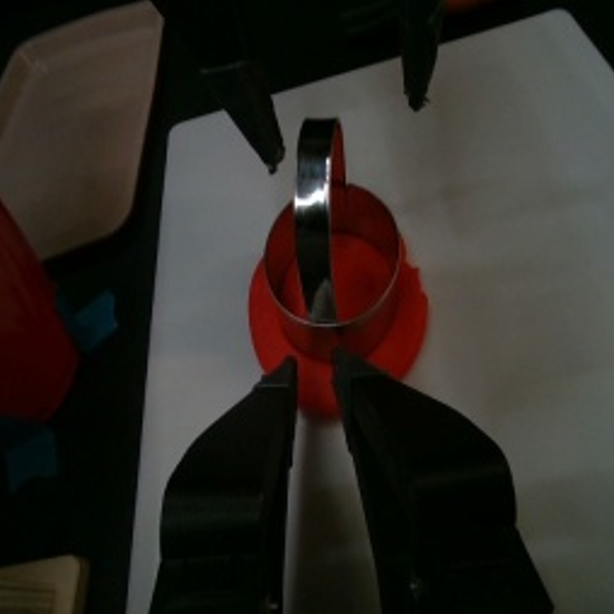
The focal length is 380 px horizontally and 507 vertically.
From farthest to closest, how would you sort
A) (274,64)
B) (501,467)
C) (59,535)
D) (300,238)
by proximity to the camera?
(274,64) → (59,535) → (300,238) → (501,467)

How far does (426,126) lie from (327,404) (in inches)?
5.91

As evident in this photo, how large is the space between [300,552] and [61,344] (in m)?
0.137

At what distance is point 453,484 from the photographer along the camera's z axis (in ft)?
0.234

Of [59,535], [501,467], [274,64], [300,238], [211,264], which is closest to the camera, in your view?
[501,467]

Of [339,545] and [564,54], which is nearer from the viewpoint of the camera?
[339,545]

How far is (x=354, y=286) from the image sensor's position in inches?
6.48

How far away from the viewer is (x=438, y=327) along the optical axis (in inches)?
6.91

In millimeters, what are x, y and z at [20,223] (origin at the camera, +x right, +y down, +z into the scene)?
(-200, -44, 262)

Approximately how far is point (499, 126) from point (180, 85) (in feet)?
0.761

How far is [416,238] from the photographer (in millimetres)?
198

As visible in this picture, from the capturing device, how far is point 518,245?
18.5cm

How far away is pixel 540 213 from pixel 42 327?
9.63 inches

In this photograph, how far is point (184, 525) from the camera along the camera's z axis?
0.227 ft

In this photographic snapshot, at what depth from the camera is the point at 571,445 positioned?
0.478 feet

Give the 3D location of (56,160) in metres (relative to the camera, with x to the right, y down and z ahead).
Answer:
(-0.190, -0.083, 0.285)

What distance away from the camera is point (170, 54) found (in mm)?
319

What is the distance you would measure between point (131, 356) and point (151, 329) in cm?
1.4

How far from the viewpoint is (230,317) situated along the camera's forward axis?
0.197 meters

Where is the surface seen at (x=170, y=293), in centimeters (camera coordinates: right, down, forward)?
(-7.6, -0.6, 21.1)

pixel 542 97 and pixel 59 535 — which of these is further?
pixel 542 97

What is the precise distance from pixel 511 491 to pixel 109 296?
216 mm

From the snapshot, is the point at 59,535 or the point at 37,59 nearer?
the point at 59,535
